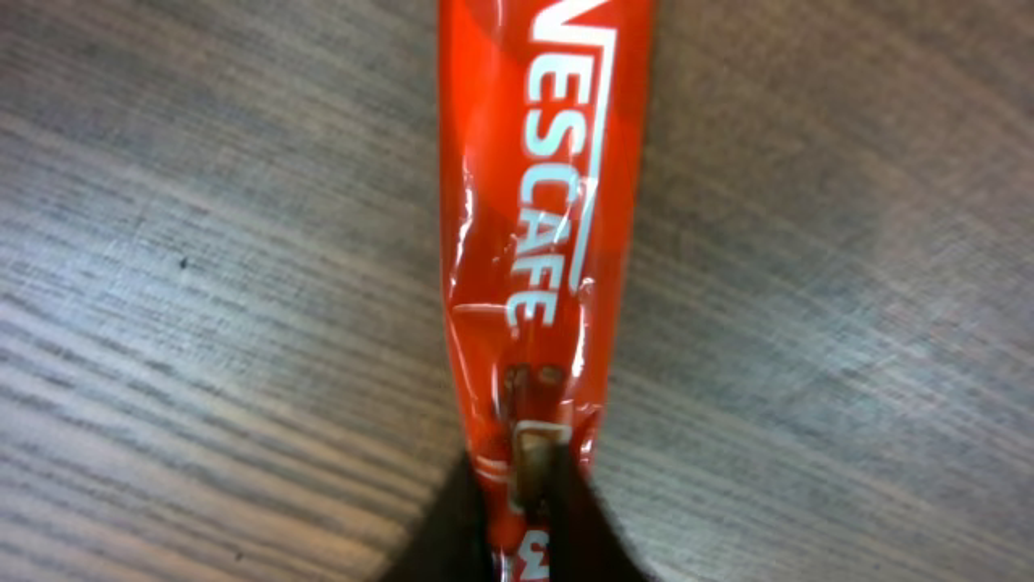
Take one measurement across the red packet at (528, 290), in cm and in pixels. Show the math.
Real span ≈ 2.8 cm
Endpoints: (443, 290), (619, 290)
Apparent span = 619 − 443 = 176 px
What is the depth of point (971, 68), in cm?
8.2
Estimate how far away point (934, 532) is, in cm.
11.2
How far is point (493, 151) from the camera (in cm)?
7.2
